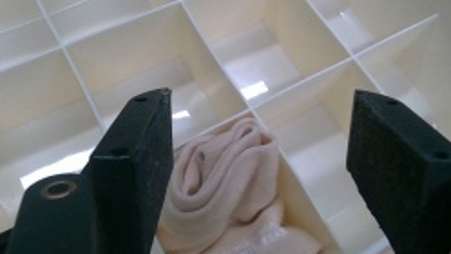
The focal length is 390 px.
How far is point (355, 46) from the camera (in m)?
0.243
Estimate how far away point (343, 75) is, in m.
0.193
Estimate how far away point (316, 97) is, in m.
0.203
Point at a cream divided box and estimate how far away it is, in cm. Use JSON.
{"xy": [26, 42], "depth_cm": 21.8}
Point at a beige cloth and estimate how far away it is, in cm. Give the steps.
Position in the image: (234, 251)
Endpoints: (164, 245), (275, 197)
Size in pixels = √((275 − 164)² + (245 − 197)²) = 121 px
Physical size ≈ 4.9 cm
Depth = focal length × physical size ÷ size in pixels = 390 × 4.9 ÷ 121 = 15.8 cm
